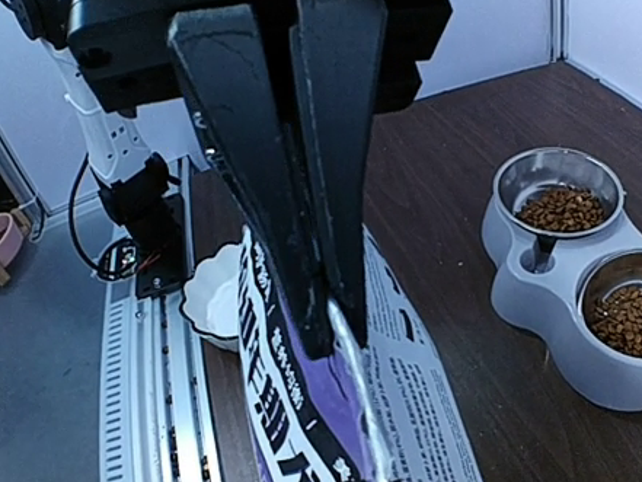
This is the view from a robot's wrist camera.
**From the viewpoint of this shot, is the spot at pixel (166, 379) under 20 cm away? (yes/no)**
no

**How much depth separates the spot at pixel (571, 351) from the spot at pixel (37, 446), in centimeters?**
8.3 cm

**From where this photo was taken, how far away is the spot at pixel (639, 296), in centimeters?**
39.2 cm

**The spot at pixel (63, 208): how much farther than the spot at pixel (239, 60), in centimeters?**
70.5 cm

